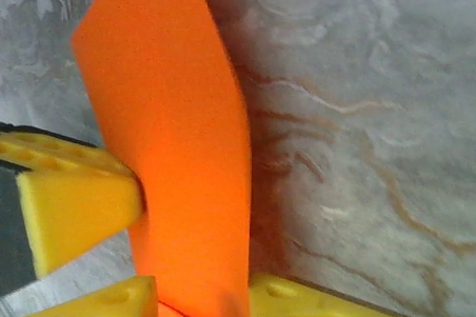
Does the TCP fall short of the curved paper at pixel [173, 126] after 1.8 cm along its heading?
yes
What translation, sideways and vertical only, points the jaws at the curved paper at pixel [173, 126]? (Unit: centimetres)
About 0.7 cm left and 2.6 cm up.
